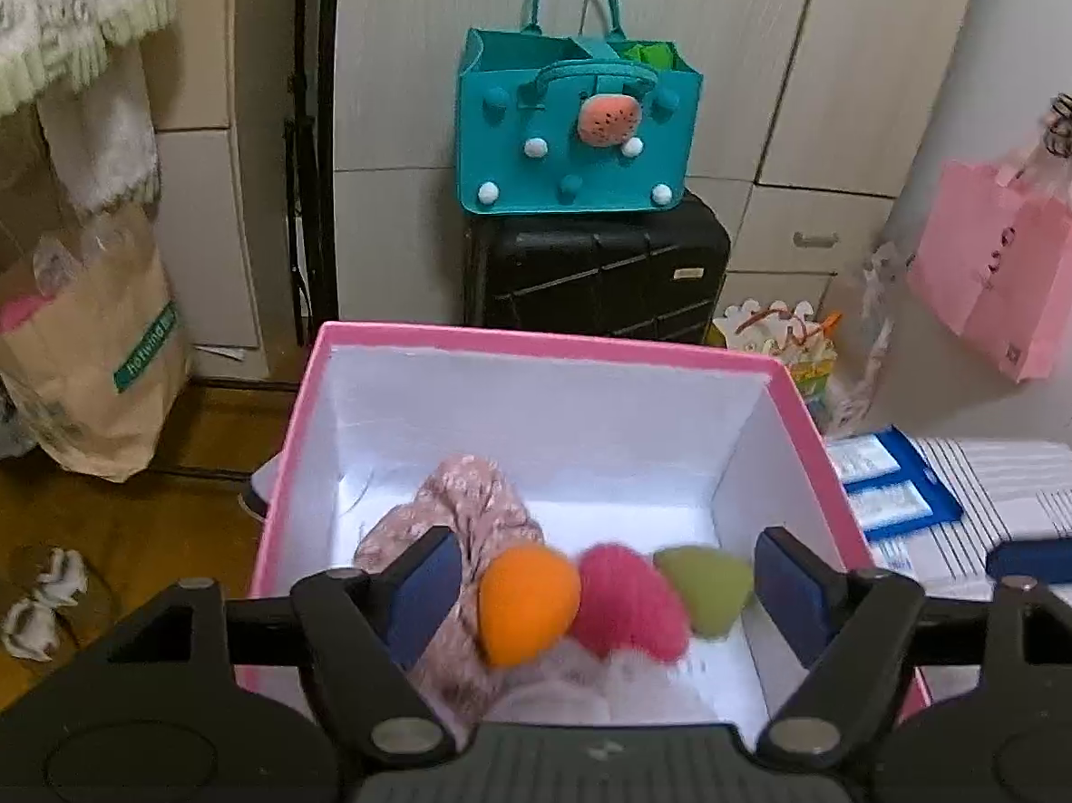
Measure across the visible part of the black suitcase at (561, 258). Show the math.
Physical span ≈ 35.6 cm
Edges: (464, 251), (726, 271)
Span in pixels = √((726 - 464)² + (271 - 251)²) = 263 px
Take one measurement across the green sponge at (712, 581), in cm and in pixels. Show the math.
Physical span ≈ 4.1 cm
Edges: (691, 545), (736, 622)
Span in pixels = √((736 - 691)² + (622 - 545)²) = 89 px
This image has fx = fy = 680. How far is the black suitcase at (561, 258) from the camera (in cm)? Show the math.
Distance = focal length · physical span / span in pixels = 680 · 35.6 / 263 = 92.0 cm
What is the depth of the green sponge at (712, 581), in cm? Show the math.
Distance = focal length · physical span / span in pixels = 680 · 4.1 / 89 = 31.3 cm
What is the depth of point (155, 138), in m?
0.848
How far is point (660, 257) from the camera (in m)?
0.873
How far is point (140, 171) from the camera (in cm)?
81.8
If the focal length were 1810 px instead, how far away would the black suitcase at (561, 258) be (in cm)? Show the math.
Distance = focal length · physical span / span in pixels = 1810 · 35.6 / 263 = 245.0 cm
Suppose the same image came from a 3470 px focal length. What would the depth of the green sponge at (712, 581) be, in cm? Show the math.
Distance = focal length · physical span / span in pixels = 3470 · 4.1 / 89 = 159.9 cm
